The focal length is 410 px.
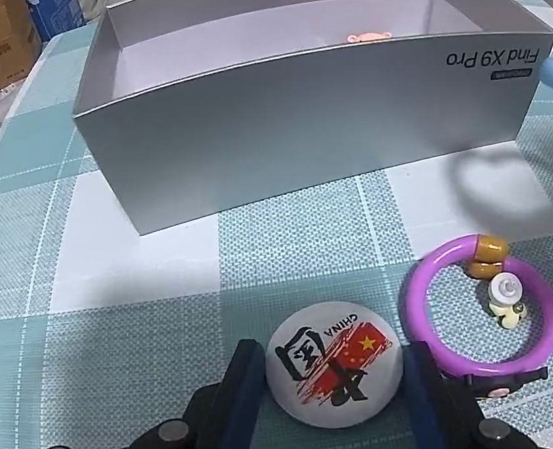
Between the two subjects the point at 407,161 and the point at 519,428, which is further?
the point at 407,161

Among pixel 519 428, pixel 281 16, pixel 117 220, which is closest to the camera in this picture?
pixel 519 428

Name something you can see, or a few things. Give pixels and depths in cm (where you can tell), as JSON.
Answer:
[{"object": "box", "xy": [312, 128], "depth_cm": 14.2}, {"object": "teal checked cloth", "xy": [121, 306], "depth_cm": 14.4}, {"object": "round white badge", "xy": [335, 374], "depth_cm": 11.1}, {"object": "purple bracelet", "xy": [484, 316]}]

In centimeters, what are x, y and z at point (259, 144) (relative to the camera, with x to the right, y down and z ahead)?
(-0.6, -2.8, 14.2)

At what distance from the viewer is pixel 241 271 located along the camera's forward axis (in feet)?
0.485

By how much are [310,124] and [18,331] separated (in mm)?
143

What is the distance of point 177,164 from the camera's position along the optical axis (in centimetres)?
13.9

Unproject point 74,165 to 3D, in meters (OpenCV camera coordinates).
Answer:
(-0.107, -0.032, 0.194)

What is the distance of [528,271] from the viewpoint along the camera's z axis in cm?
12.3

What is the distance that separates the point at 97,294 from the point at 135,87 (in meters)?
0.116

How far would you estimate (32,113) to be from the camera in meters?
0.230

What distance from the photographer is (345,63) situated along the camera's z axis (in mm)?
122

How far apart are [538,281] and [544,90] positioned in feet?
0.480

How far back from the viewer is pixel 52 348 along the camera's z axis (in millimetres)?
136

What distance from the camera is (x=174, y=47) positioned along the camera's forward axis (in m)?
0.197

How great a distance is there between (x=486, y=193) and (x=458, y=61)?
0.195 feet

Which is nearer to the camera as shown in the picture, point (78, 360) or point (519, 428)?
point (519, 428)

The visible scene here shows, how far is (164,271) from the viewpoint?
15.1 centimetres
